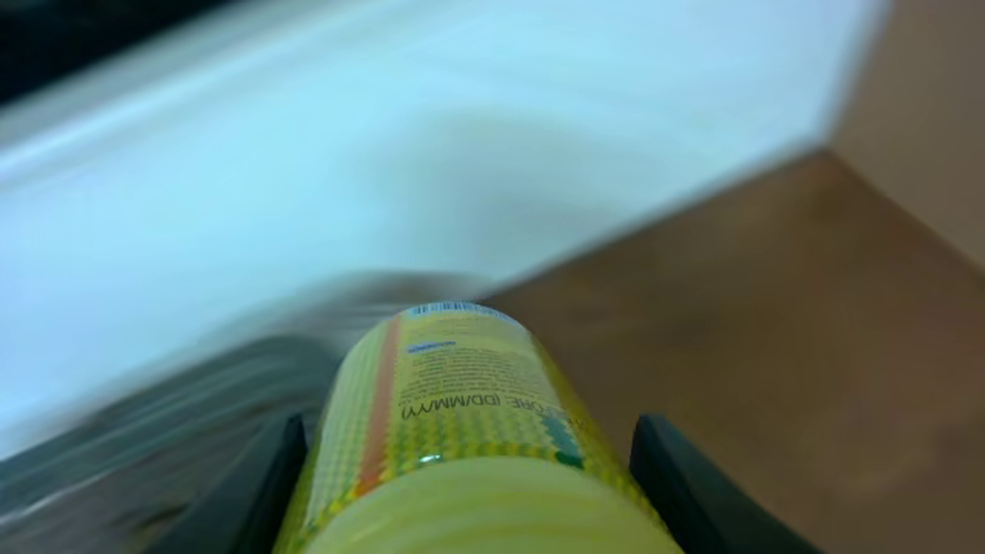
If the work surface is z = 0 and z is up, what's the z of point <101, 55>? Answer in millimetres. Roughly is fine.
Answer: roughly 395 millimetres
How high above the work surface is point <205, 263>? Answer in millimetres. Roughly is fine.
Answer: roughly 221 millimetres
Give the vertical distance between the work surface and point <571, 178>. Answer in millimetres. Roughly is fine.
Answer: roughly 131 millimetres
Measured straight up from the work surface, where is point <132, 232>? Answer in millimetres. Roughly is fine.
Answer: roughly 282 millimetres
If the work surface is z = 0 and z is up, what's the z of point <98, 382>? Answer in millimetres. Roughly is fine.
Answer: roughly 132 millimetres
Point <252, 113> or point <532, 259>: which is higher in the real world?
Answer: point <252, 113>
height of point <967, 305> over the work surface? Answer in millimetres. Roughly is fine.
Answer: roughly 0 millimetres
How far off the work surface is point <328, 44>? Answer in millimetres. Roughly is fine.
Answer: roughly 357 millimetres
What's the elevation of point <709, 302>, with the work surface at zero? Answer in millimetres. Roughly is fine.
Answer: roughly 0 millimetres
